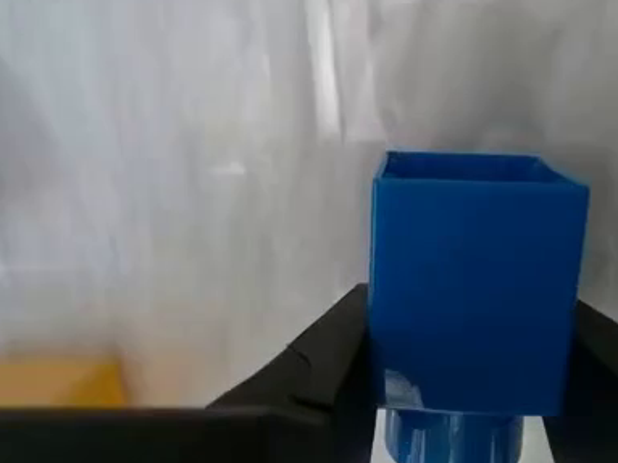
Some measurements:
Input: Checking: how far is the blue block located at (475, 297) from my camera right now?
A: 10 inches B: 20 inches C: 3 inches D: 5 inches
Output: C
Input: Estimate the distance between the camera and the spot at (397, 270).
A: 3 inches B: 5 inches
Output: A
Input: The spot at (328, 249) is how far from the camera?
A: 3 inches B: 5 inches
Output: B
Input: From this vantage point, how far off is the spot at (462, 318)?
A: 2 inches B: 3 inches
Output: B
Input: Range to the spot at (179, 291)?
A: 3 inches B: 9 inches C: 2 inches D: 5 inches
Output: D
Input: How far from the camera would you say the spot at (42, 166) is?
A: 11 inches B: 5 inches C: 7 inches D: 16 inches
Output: B
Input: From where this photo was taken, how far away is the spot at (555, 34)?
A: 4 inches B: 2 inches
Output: A
